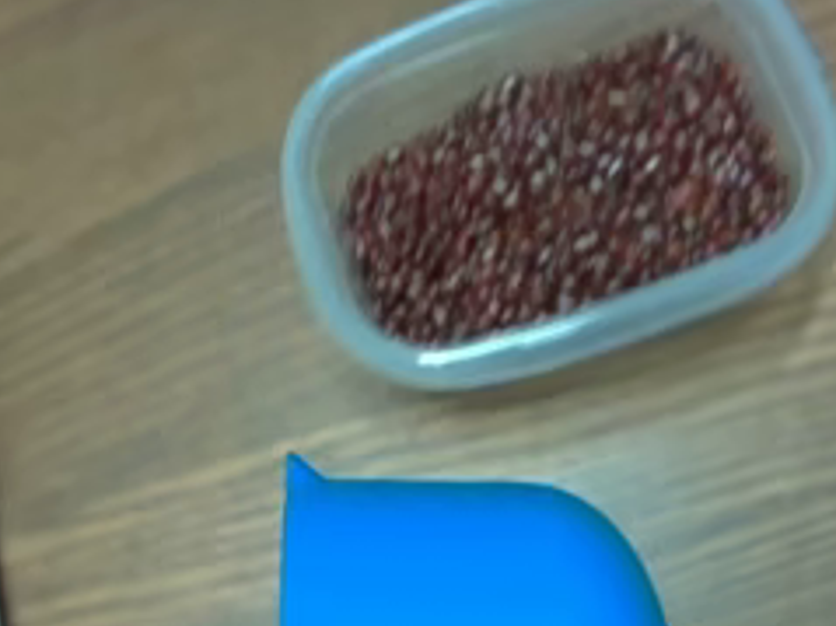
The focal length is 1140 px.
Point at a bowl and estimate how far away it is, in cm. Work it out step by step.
Location: (575, 12)
Endpoints: (297, 261), (824, 72)
Size in the image = √((824 − 297)² + (261 − 72)²) = 560 px
Real size ≈ 16.2 cm
Depth = focal length × real size / size in the image = 1140 × 16.2 / 560 = 33.0 cm
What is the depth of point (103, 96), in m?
0.465
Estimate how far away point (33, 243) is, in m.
0.456
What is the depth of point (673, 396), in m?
0.386
